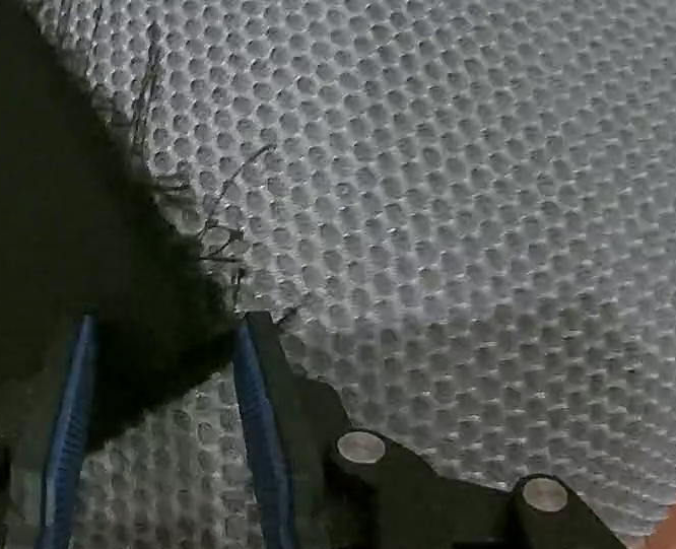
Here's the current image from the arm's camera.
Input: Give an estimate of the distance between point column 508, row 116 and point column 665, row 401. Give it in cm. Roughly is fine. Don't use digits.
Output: eight centimetres
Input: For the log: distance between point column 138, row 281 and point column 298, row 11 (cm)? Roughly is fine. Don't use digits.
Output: eight centimetres
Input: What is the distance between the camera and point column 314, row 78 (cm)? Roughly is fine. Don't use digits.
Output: fourteen centimetres
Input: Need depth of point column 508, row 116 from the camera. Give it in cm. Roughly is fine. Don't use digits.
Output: fourteen centimetres
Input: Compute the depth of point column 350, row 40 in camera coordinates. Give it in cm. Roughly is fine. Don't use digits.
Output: fourteen centimetres
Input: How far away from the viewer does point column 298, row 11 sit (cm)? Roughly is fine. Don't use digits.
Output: fourteen centimetres
